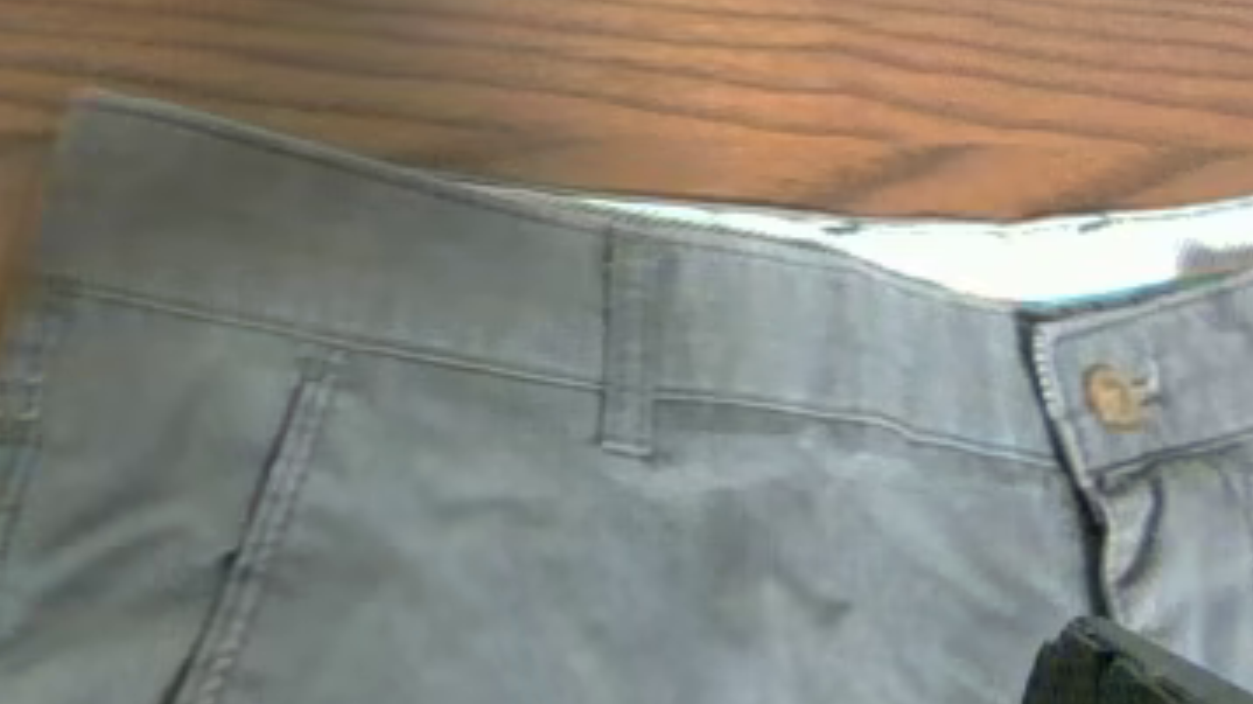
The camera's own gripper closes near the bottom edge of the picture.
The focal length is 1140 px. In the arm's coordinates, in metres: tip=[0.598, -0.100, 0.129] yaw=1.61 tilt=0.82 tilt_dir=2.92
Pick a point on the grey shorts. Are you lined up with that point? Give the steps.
Grey shorts: pixel (540, 527)
Where the gripper would land, going straight down: (306, 672)
Offset right in the picture ~ 0.046 m
Offset up in the picture ~ 0.029 m
Picture right, in the arm's axes = (cos(yaw), sin(yaw)) = (cos(1.61), sin(1.61)) = (-0.039, 0.999)
Picture up, in the arm's axes = (-sin(yaw), cos(yaw)) = (-0.999, -0.039)
Move = offset right * picture right + offset up * picture up = 0.046 * (-0.039, 0.999) + 0.029 * (-0.999, -0.039) = (-0.031, 0.045) m
New position = tip + move = (0.598, -0.100) + (-0.031, 0.045) = (0.567, -0.055) m
Length of the move = sqrt((-0.031)**2 + 0.045**2) = 0.055 m
Lined up (within 0.02 m)? 0.055 >= 0.02, so no
